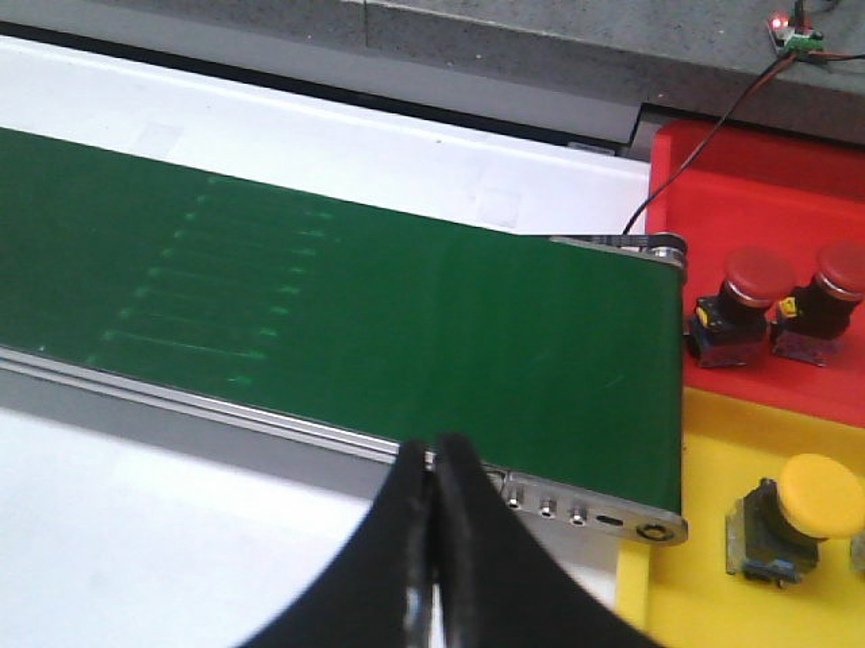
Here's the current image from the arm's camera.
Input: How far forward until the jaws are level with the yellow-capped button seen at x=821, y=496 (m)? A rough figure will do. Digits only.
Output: 0.15
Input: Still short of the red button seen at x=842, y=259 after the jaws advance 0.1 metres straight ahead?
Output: yes
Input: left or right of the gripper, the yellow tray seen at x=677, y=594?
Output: right
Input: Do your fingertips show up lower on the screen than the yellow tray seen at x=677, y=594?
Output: no
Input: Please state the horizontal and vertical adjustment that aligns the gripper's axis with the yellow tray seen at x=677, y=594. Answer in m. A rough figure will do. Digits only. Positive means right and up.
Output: 0.12, -0.18
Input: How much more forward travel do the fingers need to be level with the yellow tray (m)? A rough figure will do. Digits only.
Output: 0.17
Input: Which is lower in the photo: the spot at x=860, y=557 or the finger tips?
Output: the spot at x=860, y=557
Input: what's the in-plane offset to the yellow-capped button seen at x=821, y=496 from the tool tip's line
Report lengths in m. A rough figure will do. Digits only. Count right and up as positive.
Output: 0.17, -0.11
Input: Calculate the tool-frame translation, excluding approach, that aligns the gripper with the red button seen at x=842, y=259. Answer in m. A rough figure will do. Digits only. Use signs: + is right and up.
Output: 0.23, -0.04
